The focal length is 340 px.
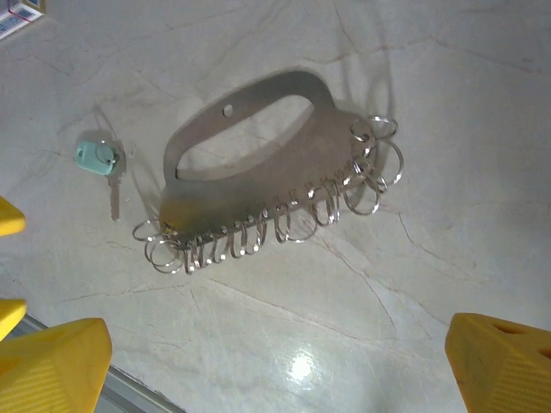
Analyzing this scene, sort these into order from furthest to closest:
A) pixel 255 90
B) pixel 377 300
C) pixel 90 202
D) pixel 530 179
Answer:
pixel 90 202 → pixel 255 90 → pixel 377 300 → pixel 530 179

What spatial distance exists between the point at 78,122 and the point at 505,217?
30.3 centimetres

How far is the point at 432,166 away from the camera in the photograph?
0.16 meters

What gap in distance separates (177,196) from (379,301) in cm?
14.3

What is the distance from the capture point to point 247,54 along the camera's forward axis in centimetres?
20.8

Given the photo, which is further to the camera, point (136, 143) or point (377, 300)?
point (136, 143)

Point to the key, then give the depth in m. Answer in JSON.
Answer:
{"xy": [96, 157], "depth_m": 0.260}

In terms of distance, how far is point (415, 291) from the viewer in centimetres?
16.5

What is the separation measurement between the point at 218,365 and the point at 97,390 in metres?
0.14

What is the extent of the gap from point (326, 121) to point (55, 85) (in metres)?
0.25

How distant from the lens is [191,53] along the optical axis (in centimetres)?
22.7

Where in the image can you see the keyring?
(293, 172)

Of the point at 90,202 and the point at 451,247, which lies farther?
the point at 90,202

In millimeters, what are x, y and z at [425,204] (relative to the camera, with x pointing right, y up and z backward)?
(75, 2, -164)

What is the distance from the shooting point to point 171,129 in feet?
0.77

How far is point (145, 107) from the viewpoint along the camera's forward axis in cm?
24.6

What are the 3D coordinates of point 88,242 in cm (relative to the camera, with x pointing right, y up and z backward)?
(-14.8, -2.8, -27.1)

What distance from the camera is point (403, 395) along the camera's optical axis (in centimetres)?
16.6

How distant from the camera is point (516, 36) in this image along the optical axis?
0.15m
